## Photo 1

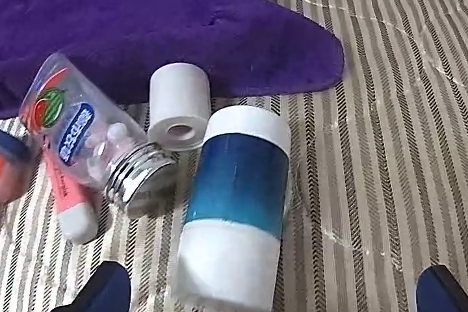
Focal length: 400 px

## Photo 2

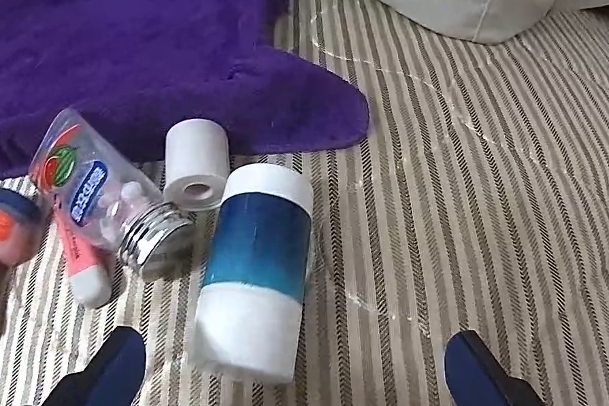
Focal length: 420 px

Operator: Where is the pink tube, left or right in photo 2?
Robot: left
